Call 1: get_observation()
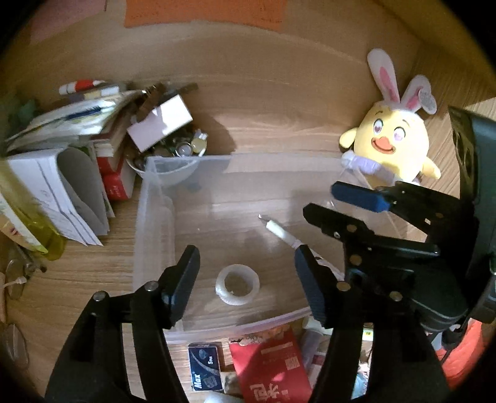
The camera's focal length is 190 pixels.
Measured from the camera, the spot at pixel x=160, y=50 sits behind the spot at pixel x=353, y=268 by 3.3 inches.
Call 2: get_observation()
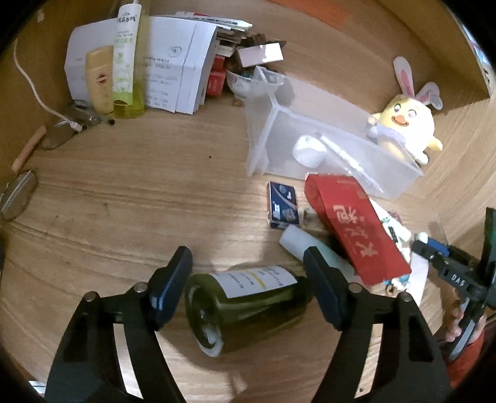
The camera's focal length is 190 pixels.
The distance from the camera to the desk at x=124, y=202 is 5.3 inches.
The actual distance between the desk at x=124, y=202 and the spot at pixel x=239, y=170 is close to 4.5 inches.
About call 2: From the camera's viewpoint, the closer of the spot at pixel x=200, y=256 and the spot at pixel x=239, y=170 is the spot at pixel x=200, y=256.
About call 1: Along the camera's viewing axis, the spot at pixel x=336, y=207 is 10.8 inches out.
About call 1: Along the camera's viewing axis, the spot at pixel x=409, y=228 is 11.0 inches out.
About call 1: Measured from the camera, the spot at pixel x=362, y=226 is 4.4 inches away.
